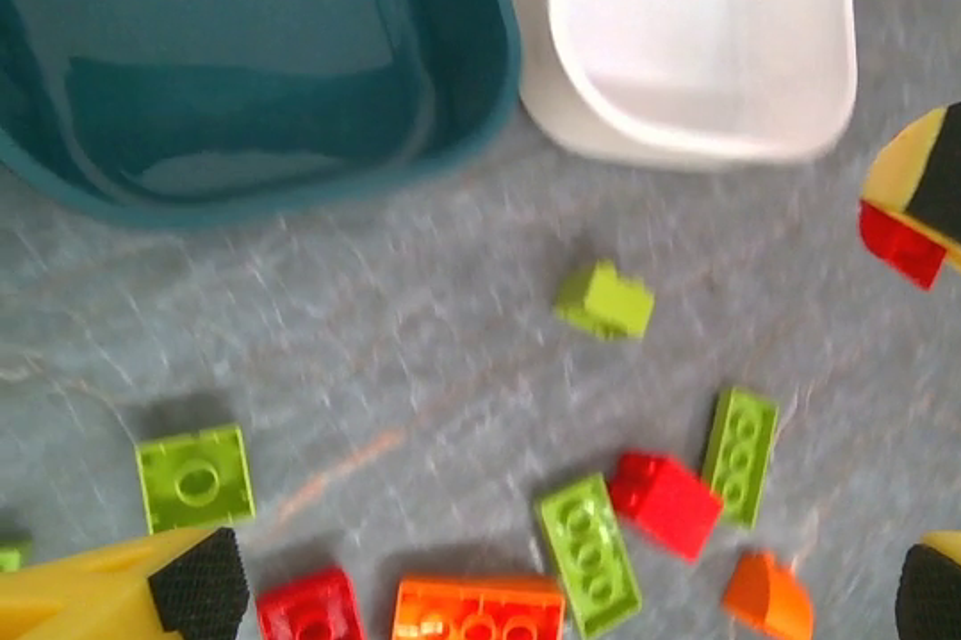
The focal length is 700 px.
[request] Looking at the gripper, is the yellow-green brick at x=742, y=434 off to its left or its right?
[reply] Right.
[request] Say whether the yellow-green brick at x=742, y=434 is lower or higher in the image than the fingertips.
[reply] Higher.
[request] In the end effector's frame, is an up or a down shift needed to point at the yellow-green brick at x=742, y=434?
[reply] Down.
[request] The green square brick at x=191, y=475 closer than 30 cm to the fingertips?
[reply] Yes.
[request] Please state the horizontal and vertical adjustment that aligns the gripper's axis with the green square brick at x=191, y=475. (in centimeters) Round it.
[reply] 13 cm left; 8 cm down.
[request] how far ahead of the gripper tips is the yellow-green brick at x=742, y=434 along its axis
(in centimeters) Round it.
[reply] 22 cm.
